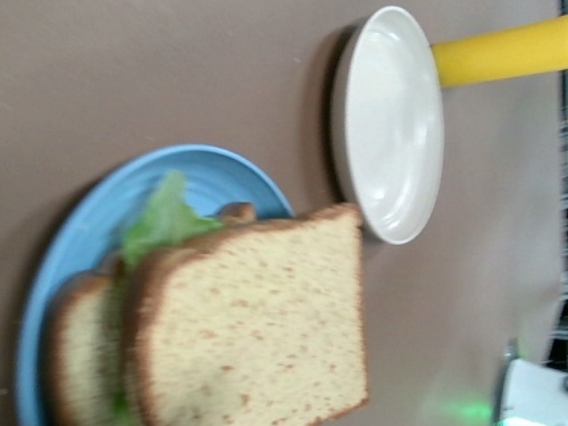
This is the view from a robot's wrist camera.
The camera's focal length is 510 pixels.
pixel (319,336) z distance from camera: 28.2 cm
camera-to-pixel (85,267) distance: 22.9 cm
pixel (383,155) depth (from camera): 48.9 cm
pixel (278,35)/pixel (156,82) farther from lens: Pixel (278,35)
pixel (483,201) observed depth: 80.0 cm
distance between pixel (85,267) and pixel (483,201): 69.4 cm
